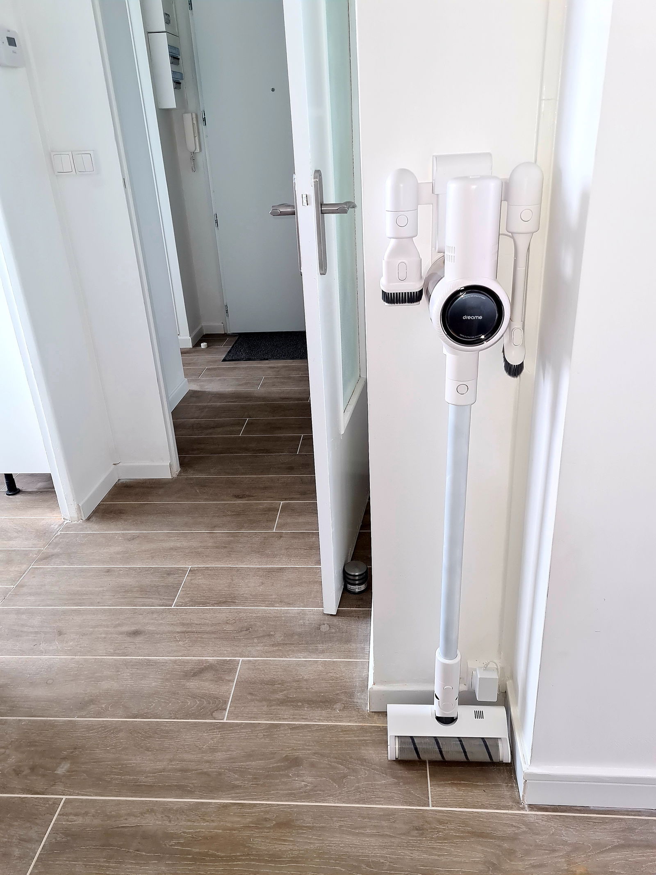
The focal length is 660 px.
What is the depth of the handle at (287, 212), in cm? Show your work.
Endpoints: (293, 175), (300, 275)
Real span ≈ 23.1 cm
Span in pixels = √((300 − 293)² + (275 − 175)²) = 100 px
Distance from the camera = focal length × real span / span in pixels = 660 × 23.1 / 100 = 152.5 cm
